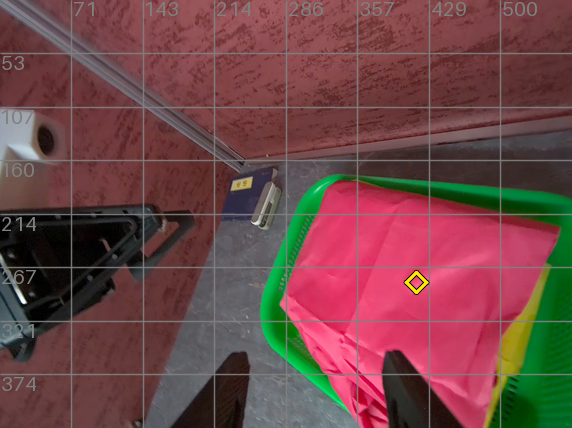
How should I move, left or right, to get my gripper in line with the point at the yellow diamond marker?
Right.
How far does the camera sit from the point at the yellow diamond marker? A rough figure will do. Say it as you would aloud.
Two hundred fifty-eight millimetres.
